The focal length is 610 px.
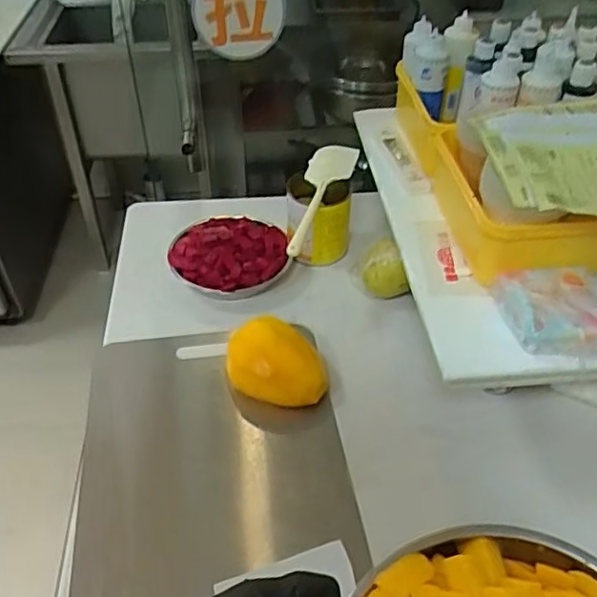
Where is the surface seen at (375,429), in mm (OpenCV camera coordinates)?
(93, 159, 744)

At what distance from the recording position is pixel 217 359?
2.670 ft

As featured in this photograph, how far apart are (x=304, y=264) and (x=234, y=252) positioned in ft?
0.384

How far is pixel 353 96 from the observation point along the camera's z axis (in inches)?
80.10

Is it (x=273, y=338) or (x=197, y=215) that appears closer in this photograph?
(x=273, y=338)

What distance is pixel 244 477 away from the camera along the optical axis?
26.78 inches

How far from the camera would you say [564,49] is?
848 mm

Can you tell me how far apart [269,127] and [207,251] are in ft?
4.473

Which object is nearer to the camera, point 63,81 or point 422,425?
point 422,425

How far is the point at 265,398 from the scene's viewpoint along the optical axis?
0.757 m

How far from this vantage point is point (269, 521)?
2.162 ft

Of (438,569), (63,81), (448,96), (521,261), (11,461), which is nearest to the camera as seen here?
(438,569)

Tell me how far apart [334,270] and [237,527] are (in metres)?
0.438

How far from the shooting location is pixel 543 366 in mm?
611

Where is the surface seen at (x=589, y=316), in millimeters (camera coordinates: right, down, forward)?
(290, 18, 613)

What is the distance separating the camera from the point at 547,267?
2.209ft

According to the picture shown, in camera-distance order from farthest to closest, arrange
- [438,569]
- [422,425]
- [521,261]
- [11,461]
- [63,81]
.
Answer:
[63,81] > [11,461] > [422,425] > [521,261] > [438,569]

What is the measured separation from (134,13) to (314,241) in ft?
5.453

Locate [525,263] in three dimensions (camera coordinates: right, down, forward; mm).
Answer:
(247, -38, 669)

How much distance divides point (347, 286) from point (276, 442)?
0.278 metres

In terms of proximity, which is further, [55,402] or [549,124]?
[55,402]

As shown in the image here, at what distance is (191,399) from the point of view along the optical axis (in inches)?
30.12

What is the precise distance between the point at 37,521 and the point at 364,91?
1.633 m
